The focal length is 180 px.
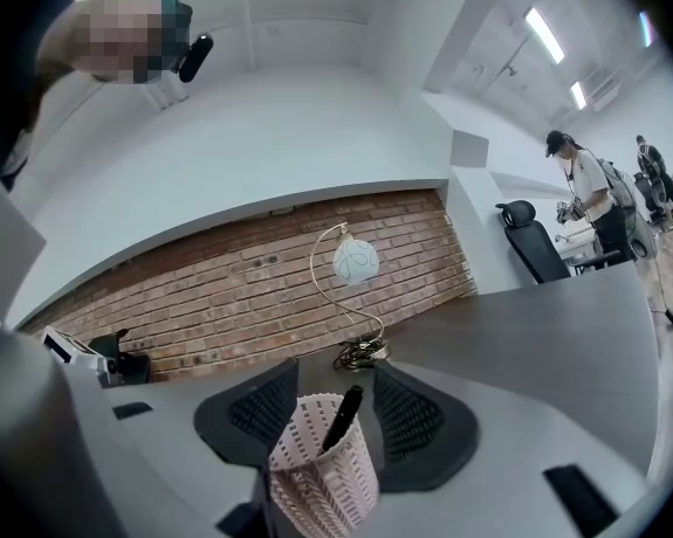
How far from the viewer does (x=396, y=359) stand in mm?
389

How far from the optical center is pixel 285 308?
0.75 m

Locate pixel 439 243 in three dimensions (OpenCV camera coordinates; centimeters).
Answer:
(60.7, -15.1, 95.3)

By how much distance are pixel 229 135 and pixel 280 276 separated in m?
0.91

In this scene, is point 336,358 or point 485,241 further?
point 485,241

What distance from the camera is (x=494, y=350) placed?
9.57 inches

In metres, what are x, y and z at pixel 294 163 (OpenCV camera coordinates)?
(-0.208, -0.526, 0.792)

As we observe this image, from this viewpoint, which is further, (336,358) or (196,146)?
(196,146)

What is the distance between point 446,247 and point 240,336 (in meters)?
1.19

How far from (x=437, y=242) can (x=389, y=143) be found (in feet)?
2.21

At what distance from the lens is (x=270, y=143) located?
0.81m

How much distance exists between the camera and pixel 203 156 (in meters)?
0.75

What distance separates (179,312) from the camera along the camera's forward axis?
0.66 m

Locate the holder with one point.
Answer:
(322, 483)

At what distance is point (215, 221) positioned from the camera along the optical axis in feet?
2.37

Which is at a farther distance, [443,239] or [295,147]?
[443,239]

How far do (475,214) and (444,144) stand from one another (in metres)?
0.47

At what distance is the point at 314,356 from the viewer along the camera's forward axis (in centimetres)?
65.6

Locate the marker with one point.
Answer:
(344, 416)
